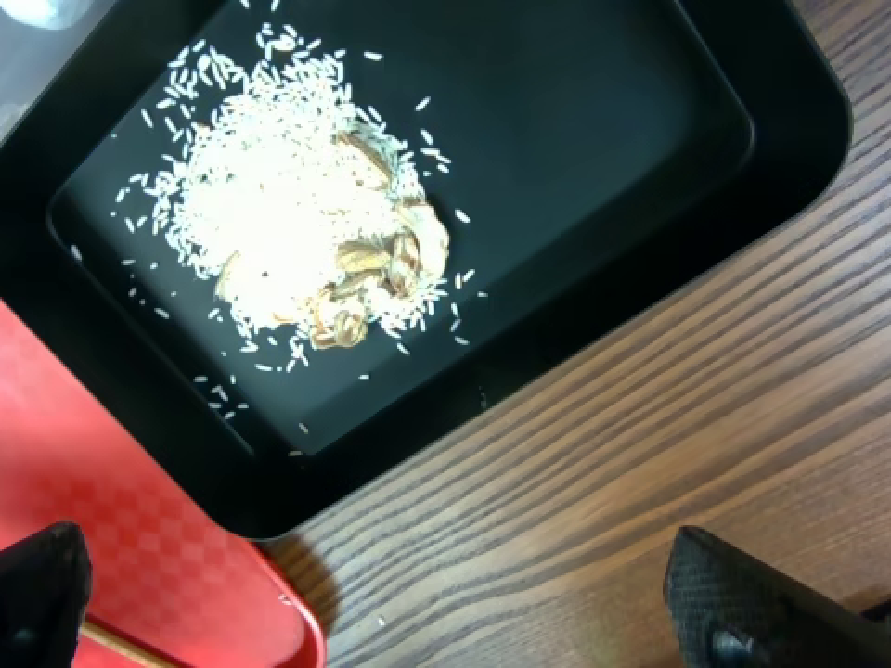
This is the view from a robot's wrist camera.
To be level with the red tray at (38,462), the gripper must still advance 19 cm.
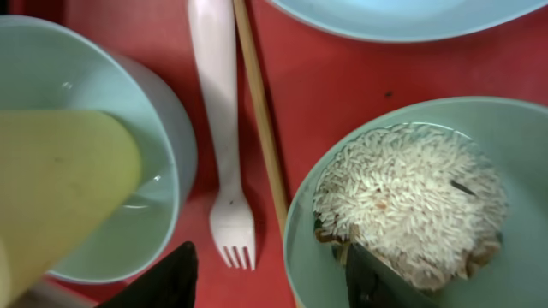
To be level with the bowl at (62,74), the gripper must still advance 7 cm.
